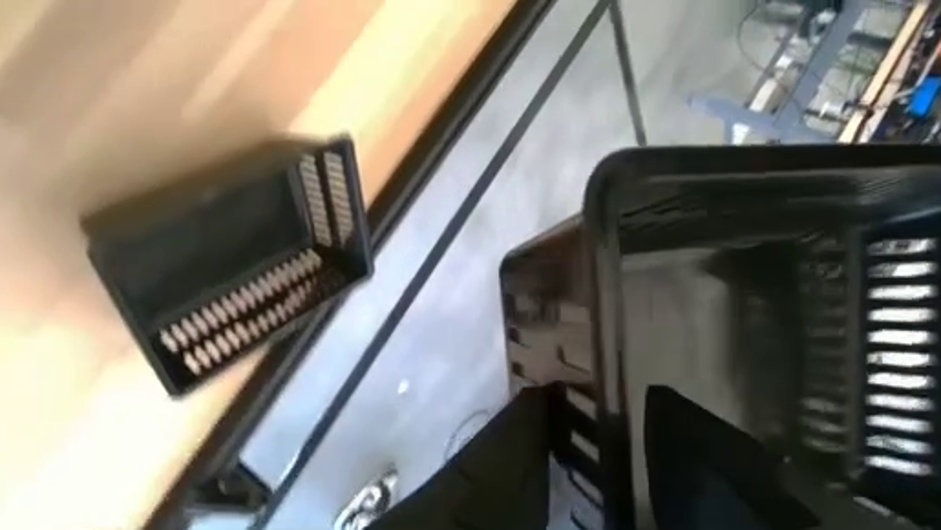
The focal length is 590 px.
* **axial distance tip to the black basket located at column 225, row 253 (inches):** 11.2
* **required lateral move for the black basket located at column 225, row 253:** left
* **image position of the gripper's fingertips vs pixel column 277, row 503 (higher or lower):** higher
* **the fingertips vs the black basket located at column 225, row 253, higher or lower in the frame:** lower
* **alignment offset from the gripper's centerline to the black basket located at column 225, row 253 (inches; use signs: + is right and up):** -8.4, -1.4
